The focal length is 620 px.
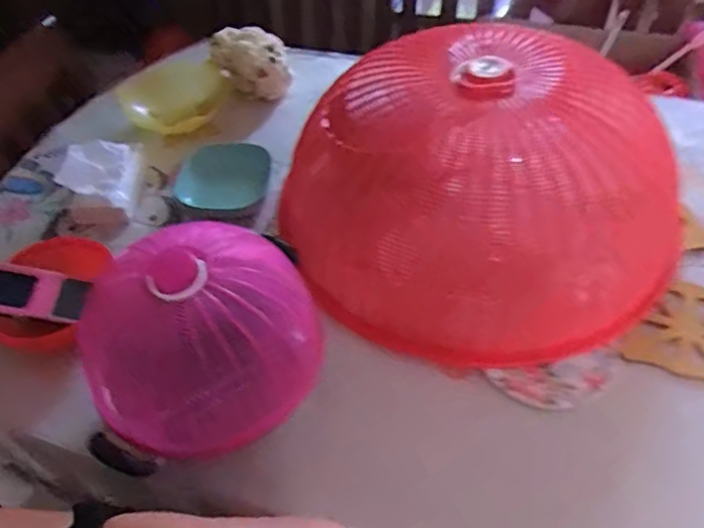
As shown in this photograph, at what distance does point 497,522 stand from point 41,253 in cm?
69.2

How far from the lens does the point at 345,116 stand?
82.9cm

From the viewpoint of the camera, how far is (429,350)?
0.789 metres

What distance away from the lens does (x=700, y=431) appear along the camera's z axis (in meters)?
0.677

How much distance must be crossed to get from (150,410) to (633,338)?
0.577 m

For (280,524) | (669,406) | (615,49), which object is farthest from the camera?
(615,49)

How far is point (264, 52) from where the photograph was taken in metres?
1.087

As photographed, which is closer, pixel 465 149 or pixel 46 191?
pixel 465 149

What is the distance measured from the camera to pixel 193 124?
105.5 cm

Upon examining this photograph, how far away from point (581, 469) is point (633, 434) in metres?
0.070

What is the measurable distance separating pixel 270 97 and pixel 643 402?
2.590 ft

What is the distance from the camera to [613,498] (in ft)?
2.135

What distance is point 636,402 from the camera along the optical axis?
0.703 m

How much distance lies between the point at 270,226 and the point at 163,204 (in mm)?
185

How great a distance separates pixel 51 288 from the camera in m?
0.806

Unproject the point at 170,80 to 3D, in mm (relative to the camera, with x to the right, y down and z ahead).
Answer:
(-331, -334, 1116)

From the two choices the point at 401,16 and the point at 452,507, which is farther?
the point at 401,16

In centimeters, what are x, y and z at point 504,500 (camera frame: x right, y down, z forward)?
(16.4, 25.5, 67.0)

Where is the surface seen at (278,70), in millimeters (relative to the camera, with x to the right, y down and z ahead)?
(-135, -355, 1132)

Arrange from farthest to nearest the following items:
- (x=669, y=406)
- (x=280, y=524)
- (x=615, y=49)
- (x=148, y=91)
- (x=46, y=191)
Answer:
(x=615, y=49), (x=148, y=91), (x=46, y=191), (x=669, y=406), (x=280, y=524)

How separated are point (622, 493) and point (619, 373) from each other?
145 millimetres

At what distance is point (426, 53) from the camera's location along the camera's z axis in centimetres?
89.2

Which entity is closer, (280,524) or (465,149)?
(280,524)
